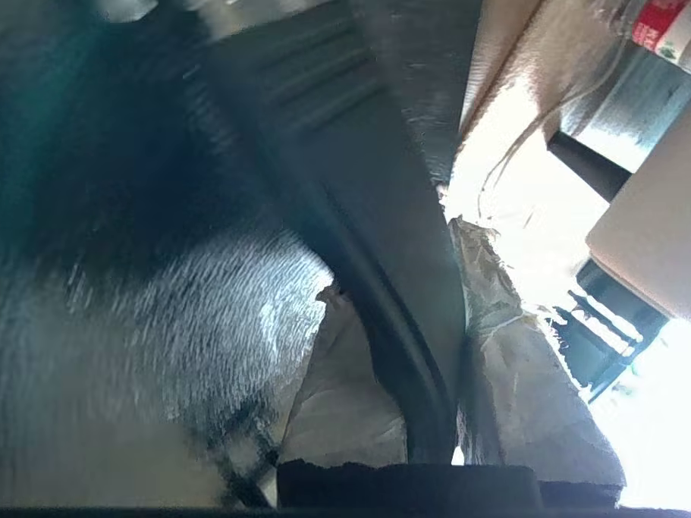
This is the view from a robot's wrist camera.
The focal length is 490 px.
Measured in 3D, the distance from the surface at x=598, y=15 to the surface at x=544, y=23 is 0.08 m.
Measured from the camera, the surface at x=555, y=143 is 0.73 m away.
From the viewpoint of this photo, the surface at x=544, y=23 is 0.50 m away.
The Euclidean distance from the surface at x=501, y=127 to the surface at x=615, y=260 measures 0.24 m.
